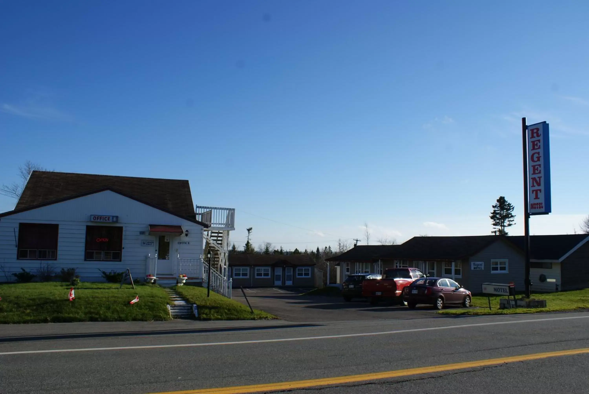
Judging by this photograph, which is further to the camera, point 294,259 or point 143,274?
point 294,259

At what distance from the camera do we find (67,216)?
22.9 m

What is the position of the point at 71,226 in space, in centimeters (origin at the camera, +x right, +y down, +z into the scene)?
(-1004, 133, 2289)

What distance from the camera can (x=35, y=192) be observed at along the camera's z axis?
82.5ft

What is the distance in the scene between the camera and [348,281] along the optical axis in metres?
28.0

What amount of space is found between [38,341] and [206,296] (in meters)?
8.95

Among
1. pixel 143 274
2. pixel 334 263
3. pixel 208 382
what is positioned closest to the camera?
pixel 208 382

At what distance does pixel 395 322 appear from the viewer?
46.7 ft

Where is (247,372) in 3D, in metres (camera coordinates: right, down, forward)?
(-0.67, 2.49, 7.21)

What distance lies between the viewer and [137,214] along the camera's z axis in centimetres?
2388

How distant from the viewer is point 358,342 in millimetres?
9961

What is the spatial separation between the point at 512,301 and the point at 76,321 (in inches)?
650

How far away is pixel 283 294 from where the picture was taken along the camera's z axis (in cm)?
4103

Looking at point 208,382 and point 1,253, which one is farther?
point 1,253

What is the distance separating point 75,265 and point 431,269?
82.4ft

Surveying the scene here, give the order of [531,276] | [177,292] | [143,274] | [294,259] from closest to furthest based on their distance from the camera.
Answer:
[177,292]
[143,274]
[531,276]
[294,259]

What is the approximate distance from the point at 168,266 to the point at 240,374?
17.8 metres

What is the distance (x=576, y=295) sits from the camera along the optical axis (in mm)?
29859

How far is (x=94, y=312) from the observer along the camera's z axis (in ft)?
49.9

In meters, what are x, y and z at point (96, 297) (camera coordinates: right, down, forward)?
(-6.47, 3.29, 16.61)

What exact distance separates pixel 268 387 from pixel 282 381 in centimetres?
34

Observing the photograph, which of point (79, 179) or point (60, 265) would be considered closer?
point (60, 265)

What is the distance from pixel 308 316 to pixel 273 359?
391 inches
